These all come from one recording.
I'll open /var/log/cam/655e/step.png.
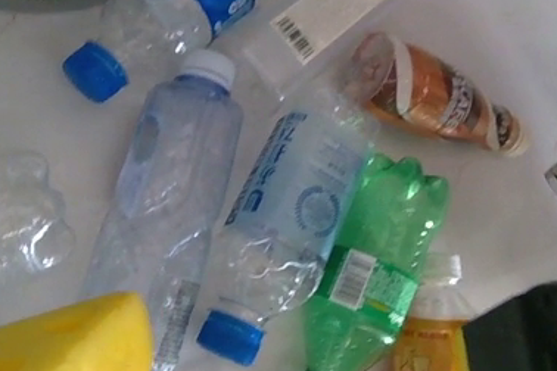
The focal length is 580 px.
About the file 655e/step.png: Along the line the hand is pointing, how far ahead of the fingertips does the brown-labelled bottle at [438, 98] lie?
28.5 cm

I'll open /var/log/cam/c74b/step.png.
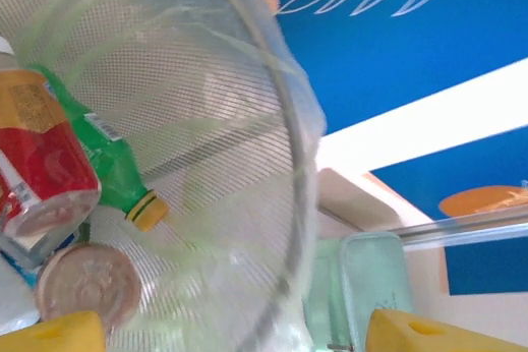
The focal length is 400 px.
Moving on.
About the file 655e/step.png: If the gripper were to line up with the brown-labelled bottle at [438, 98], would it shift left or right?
right

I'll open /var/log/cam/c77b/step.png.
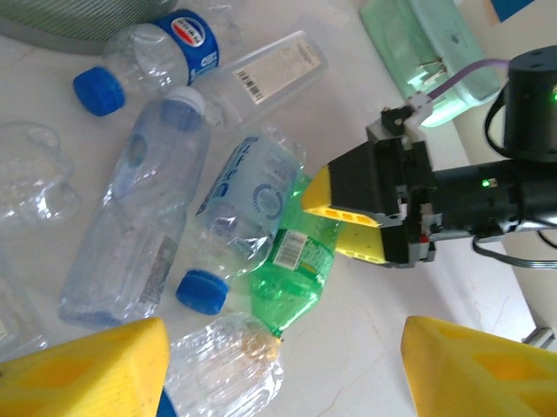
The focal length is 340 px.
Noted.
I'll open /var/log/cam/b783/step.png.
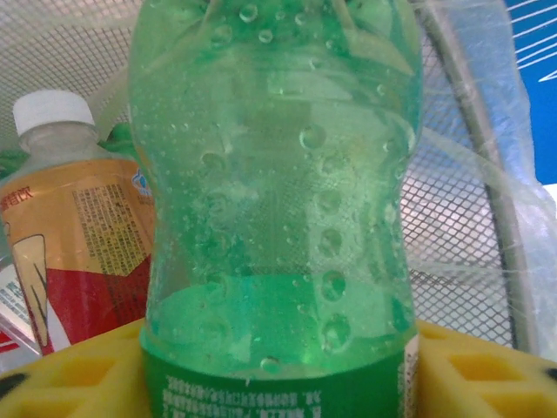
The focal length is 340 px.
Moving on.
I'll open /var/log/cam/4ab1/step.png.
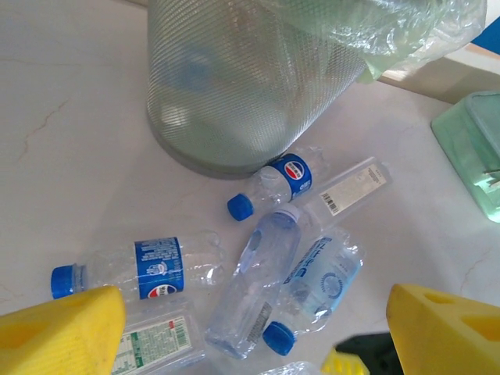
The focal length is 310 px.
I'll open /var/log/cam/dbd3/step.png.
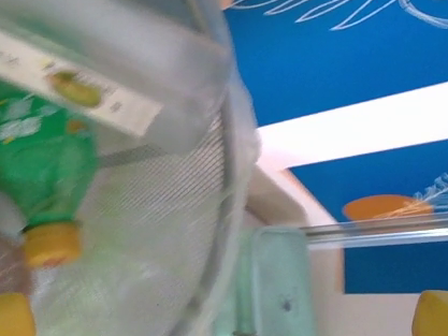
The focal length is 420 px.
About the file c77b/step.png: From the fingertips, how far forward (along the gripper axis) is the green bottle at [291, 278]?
13.8 cm

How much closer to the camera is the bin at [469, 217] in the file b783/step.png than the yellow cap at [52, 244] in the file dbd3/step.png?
8.1 cm

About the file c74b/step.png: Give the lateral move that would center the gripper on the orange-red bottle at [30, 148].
left: 11.8 cm

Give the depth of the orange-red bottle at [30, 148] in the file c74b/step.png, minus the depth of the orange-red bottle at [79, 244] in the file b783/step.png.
11.1 cm

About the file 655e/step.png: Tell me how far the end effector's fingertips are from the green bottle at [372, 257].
24.2 cm

